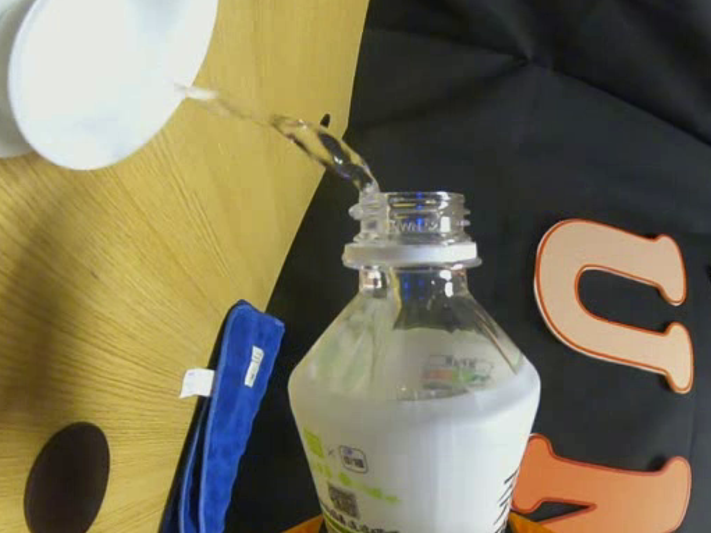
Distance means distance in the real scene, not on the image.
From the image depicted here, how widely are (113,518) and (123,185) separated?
0.883 ft

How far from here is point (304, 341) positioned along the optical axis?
1.750ft

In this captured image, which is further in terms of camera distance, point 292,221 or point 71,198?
point 292,221

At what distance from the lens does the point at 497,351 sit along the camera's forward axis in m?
0.092

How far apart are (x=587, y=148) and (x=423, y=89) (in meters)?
0.293

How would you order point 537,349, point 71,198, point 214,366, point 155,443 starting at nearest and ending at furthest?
1. point 71,198
2. point 155,443
3. point 214,366
4. point 537,349

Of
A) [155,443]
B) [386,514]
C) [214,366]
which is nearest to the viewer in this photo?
[386,514]

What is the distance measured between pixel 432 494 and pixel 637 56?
2.777 ft

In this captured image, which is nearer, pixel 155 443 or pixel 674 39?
pixel 155 443

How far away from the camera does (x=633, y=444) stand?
451mm

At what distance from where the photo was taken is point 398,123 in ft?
2.241

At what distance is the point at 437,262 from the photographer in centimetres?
9.3

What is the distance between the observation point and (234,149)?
375 millimetres

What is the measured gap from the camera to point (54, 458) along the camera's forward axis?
7.43 inches

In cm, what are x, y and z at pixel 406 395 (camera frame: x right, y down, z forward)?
(1.0, 2.8, 8.2)

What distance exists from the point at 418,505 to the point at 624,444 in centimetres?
52.8

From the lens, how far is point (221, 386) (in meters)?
0.410

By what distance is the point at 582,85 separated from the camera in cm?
68.0

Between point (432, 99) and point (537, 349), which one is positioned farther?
point (432, 99)

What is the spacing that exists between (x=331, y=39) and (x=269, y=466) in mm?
600

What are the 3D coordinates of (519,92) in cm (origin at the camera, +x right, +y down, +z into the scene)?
(26.4, -34.5, 67.6)

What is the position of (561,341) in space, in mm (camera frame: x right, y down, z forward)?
(261, 104, 519)

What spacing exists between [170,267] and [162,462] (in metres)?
0.197
